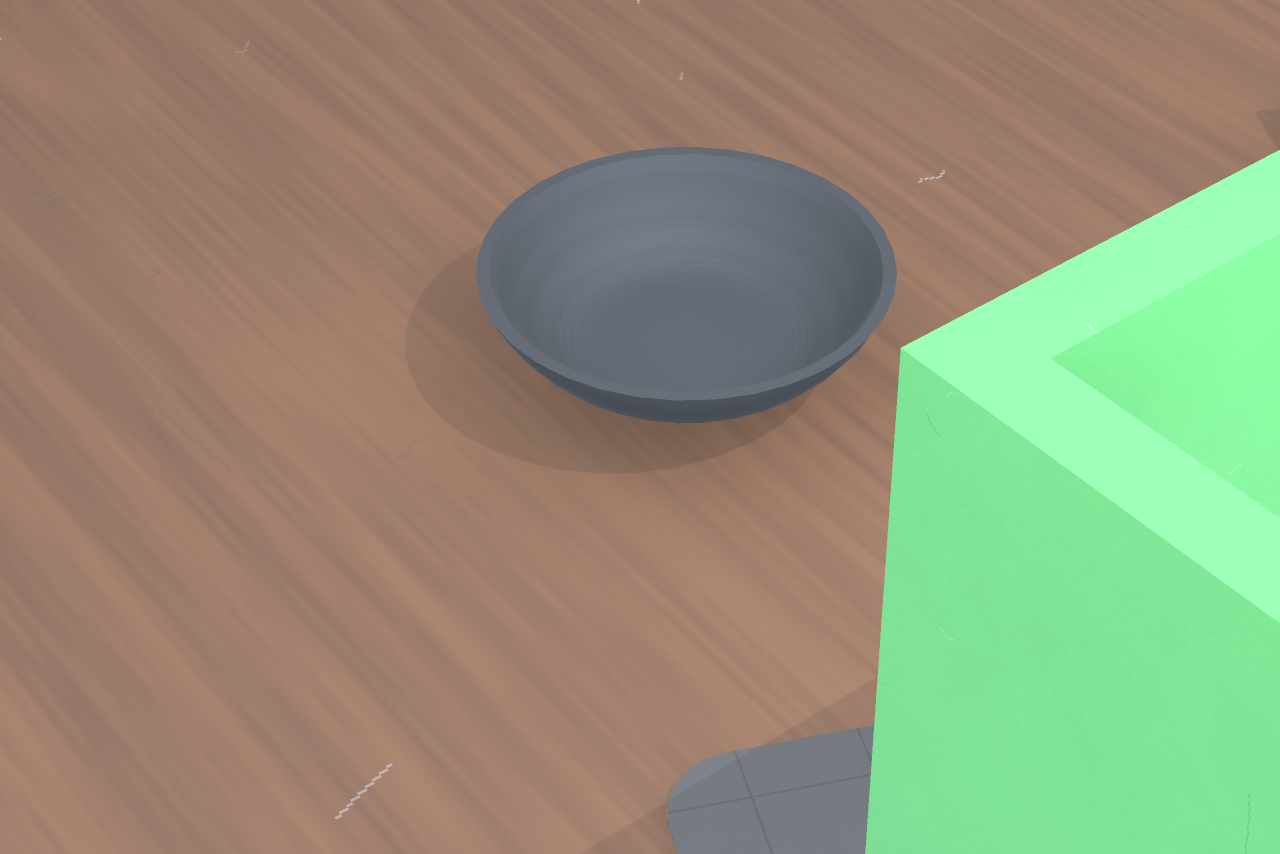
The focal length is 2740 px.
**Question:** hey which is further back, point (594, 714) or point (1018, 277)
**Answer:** Point (1018, 277).

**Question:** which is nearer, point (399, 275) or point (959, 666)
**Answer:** Point (959, 666).

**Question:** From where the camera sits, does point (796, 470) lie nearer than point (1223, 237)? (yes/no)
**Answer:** No.

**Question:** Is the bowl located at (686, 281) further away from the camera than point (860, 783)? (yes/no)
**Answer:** Yes.

